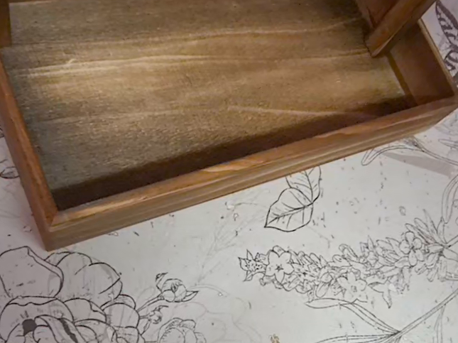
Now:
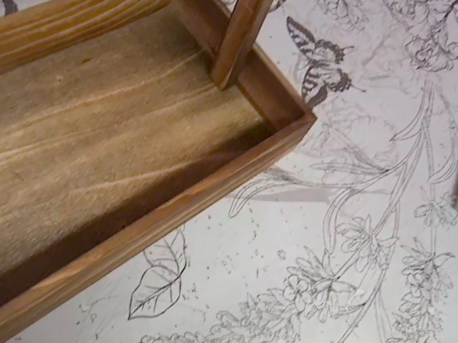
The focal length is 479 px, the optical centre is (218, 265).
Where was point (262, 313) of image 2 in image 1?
[378, 257]
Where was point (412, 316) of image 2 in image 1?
out of view
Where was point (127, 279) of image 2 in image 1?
[267, 192]
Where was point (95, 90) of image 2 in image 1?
[263, 19]
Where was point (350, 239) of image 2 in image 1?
out of view
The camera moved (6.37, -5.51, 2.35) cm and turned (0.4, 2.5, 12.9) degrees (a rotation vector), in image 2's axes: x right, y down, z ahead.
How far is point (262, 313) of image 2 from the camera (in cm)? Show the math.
Same point in image 1: (378, 257)
Lens distortion: small
Corrected for the turn = (378, 257) rotated by (-0.4, -2.5, -12.9) degrees = (350, 228)
Disparity in x = 350 - 262 = 88 px
Pixels from centre = 350 - 218 = 132 px
Depth = (focal length · move right - pixels from centre · move ahead) / disparity = (479 · 6.37 - 132 · 2.35) / 88 = (3051.23 - 310.2) / 88 = 2741.03 / 88 = 31.1 cm
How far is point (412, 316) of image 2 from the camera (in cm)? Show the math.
Same point in image 1: out of view, so can't triangulate
Estimated depth ≈ 34.4 cm
